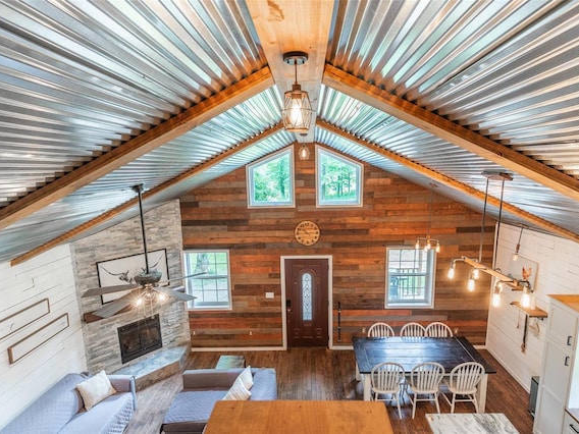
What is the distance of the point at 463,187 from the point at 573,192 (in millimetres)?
2142

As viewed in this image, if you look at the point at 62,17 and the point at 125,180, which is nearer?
the point at 62,17

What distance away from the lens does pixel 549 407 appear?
13.9ft

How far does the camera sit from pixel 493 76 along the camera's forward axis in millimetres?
1543

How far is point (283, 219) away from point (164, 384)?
12.0ft

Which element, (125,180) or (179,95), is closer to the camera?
(179,95)

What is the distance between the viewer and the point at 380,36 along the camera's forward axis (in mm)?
1580

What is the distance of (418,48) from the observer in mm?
1565

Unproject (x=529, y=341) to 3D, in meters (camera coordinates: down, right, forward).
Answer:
(2.05, 3.94, 5.42)

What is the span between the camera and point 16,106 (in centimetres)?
137

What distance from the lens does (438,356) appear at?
17.1 feet

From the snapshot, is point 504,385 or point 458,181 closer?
point 458,181

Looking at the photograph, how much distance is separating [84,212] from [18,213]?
1500 mm

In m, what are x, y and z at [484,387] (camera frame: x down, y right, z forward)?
(2.53, 2.89, 4.88)

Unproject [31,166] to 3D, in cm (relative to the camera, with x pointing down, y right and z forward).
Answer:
(-31, -161, 201)

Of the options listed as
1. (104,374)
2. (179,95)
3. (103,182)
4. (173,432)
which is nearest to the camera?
(179,95)

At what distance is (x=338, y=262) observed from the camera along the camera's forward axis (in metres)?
6.57

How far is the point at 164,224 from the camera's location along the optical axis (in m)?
6.30

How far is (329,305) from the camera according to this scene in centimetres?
671

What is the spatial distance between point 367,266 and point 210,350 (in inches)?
147

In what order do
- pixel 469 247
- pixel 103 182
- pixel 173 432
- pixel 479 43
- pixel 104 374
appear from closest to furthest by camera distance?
pixel 479 43 → pixel 103 182 → pixel 173 432 → pixel 104 374 → pixel 469 247

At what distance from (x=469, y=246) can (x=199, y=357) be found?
19.2ft

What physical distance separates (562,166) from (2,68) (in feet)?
9.94
